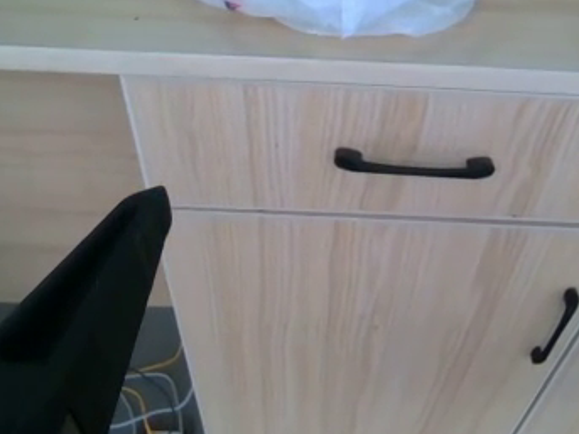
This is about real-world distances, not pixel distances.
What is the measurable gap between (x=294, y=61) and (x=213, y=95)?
6.8cm

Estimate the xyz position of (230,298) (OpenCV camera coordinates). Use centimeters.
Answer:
(-5.8, 8.5, 59.5)

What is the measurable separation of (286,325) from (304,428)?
0.245 metres

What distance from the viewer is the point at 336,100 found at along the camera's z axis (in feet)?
1.393

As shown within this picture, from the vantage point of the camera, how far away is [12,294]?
139.5 centimetres

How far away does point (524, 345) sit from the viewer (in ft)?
2.046

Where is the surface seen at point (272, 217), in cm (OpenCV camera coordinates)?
(-1.3, 0.1, 51.2)

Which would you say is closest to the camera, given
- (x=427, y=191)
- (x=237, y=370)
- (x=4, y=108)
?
(x=427, y=191)

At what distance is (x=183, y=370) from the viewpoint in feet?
4.162

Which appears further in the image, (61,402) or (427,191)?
(427,191)

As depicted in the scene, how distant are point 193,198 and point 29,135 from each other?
2.282ft

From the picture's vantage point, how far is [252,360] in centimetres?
67.7

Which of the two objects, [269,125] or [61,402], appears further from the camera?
[269,125]

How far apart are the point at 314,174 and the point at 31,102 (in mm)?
733

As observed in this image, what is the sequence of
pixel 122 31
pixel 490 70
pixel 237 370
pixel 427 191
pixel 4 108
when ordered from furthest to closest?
1. pixel 4 108
2. pixel 237 370
3. pixel 427 191
4. pixel 122 31
5. pixel 490 70

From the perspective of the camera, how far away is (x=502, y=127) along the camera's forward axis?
0.429 meters

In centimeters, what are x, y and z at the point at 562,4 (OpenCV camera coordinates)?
(24.5, -19.0, 48.0)

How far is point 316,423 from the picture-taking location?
77.5cm

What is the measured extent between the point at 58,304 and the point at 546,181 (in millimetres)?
450

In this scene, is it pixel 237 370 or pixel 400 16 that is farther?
pixel 237 370

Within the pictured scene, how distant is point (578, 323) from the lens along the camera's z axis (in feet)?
1.934

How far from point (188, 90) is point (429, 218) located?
23.4 centimetres

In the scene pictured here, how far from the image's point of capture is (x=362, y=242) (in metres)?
0.525
